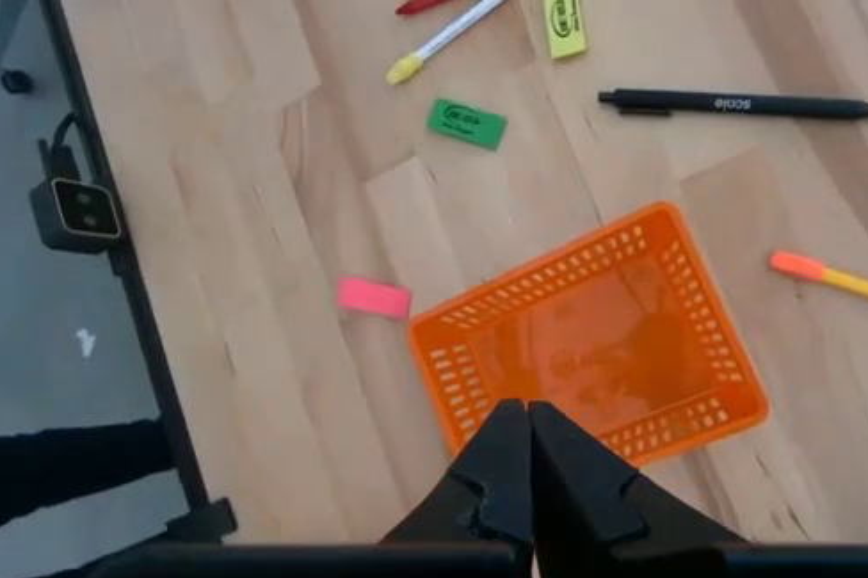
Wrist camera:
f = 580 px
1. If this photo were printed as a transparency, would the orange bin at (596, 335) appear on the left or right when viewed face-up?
right
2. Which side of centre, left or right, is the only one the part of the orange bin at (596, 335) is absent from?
left
